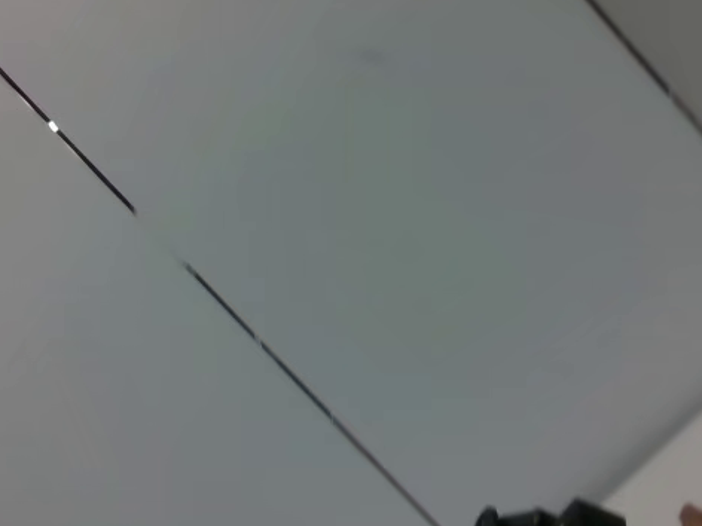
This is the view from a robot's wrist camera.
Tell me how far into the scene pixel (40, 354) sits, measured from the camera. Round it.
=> Maybe 0.74 m.
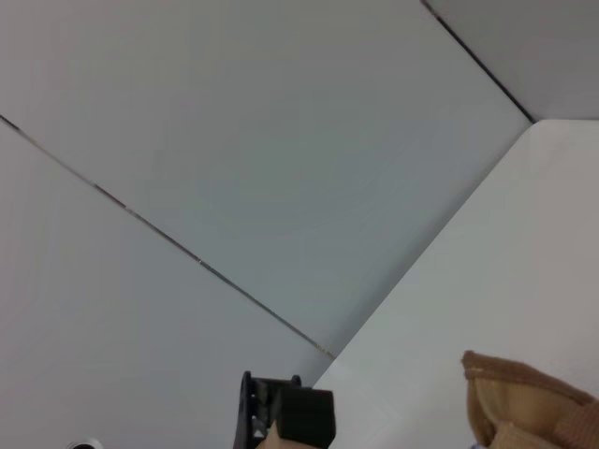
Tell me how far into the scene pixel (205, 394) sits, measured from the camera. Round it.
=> Maybe 0.73 m.
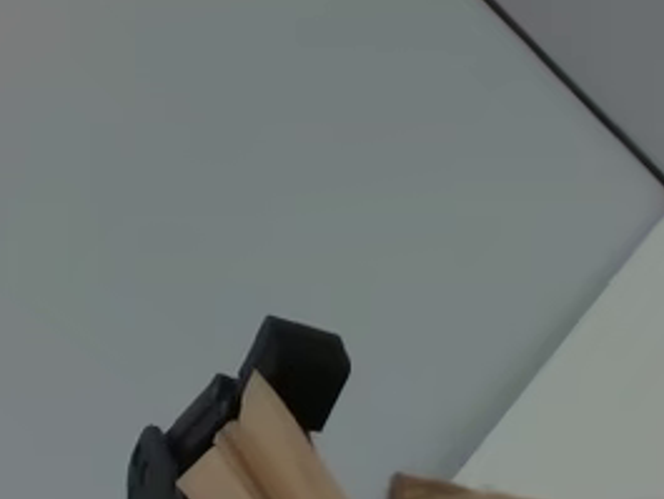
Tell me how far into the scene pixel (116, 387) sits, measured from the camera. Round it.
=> Maybe 0.79 m.
